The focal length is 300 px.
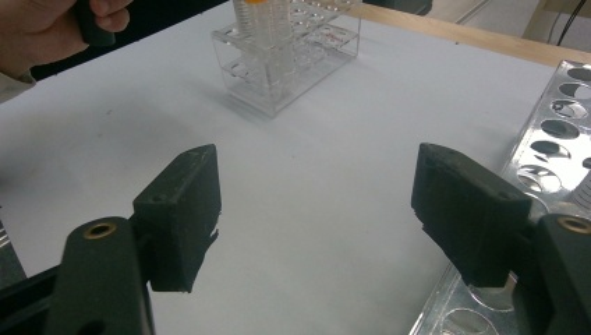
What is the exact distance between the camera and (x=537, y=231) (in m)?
0.066

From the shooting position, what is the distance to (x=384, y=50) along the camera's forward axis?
0.393 metres

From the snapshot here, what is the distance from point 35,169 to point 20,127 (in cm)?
9.1

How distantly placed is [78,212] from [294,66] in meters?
0.243

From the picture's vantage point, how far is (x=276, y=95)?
31.9 cm

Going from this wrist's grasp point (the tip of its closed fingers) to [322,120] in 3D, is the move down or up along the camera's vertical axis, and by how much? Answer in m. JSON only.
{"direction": "up", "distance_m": 0.054}

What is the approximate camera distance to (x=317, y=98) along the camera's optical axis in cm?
33.7

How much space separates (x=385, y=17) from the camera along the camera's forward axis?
0.509 meters

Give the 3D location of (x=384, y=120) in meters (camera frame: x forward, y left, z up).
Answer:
(0.303, -0.089, 0.047)

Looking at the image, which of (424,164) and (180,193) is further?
(424,164)

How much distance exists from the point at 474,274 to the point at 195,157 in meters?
0.082

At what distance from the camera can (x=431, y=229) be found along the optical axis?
93 mm

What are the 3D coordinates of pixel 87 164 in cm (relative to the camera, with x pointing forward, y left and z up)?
(29.8, 20.6, 0.3)

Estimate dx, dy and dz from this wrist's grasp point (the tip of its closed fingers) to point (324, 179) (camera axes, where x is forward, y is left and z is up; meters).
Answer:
(0.147, -0.016, -0.004)

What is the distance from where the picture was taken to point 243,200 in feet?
0.826

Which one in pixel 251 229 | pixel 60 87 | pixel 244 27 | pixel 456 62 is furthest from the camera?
pixel 60 87

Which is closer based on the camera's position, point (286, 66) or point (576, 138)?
point (576, 138)

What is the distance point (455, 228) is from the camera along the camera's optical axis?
0.082m

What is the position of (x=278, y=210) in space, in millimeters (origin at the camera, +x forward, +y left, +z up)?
(243, 14, -34)

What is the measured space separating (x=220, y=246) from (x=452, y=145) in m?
0.218

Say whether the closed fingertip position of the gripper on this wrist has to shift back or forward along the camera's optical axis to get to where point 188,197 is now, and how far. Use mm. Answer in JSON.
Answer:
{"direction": "back", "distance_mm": 37}

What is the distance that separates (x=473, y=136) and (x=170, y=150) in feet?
0.951

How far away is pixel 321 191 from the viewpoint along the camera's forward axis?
25.1cm

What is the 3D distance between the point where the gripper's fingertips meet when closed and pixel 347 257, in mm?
117

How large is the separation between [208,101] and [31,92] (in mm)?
251

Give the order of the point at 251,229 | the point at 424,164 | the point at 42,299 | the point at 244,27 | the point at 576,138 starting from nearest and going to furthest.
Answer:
the point at 42,299, the point at 424,164, the point at 576,138, the point at 251,229, the point at 244,27

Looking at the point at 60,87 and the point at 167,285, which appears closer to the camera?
the point at 167,285
